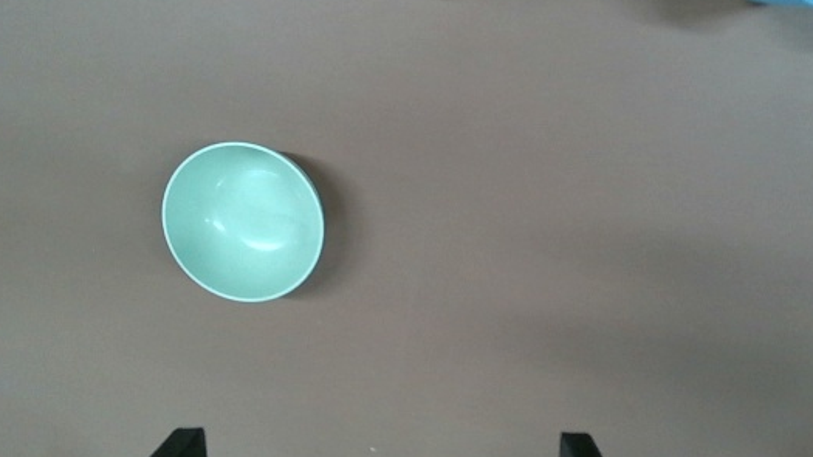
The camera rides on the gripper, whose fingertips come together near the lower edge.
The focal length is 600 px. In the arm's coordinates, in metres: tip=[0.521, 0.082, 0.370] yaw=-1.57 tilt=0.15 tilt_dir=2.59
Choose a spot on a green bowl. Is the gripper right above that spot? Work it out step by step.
Green bowl: at (243, 217)
Where the gripper would land: (444, 192)
Offset right in the picture ≈ -0.183 m
Offset up in the picture ≈ -0.024 m
Picture right, in the arm's axes = (cos(yaw), sin(yaw)) = (cos(-1.57), sin(-1.57)) = (0.001, -1.000)
Picture up, in the arm's axes = (-sin(yaw), cos(yaw)) = (1.000, 0.001)
Move = offset right × picture right + offset up × picture up = -0.183 × (0.001, -1.000) + (-0.024) × (1.000, 0.001) = (-0.024, 0.183) m
Target = tip + move = (0.521, 0.082) + (-0.024, 0.183) = (0.497, 0.265) m
Distance to move = √((-0.024)² + 0.183²) = 0.185 m
Lined up (within 0.02 m)? 0.185 ≥ 0.02, so no
